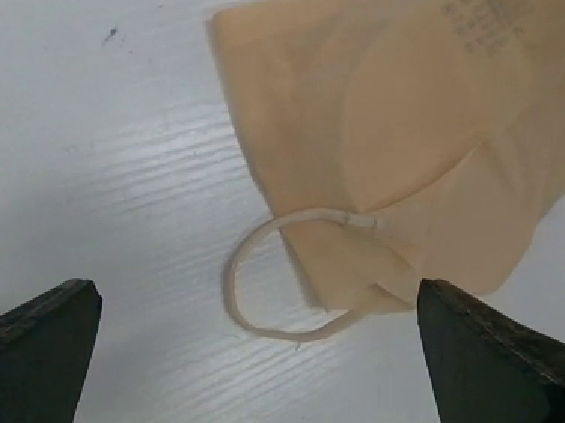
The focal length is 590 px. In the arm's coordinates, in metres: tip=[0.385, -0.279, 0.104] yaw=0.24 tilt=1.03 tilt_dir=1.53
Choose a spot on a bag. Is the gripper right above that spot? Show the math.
Bag: at (421, 98)
Spot straight below the gripper: (170, 284)
Error right in the image ~ 0.109 m
Error up in the image ~ 0.081 m
Image right, in the arm's axes = (cos(yaw), sin(yaw)) = (cos(0.24), sin(0.24)) = (0.971, 0.238)
Image up, in the arm's axes = (-sin(yaw), cos(yaw)) = (-0.238, 0.971)
Move = error right * image right + error up * image up = 0.109 * (0.971, 0.238) + 0.081 * (-0.238, 0.971) = (0.087, 0.105) m
Target = tip + move = (0.385, -0.279) + (0.087, 0.105) = (0.472, -0.174) m
Distance to move = sqrt(0.087**2 + 0.105**2) = 0.136 m
Lined up (within 0.02 m)? 0.136 >= 0.02, so no
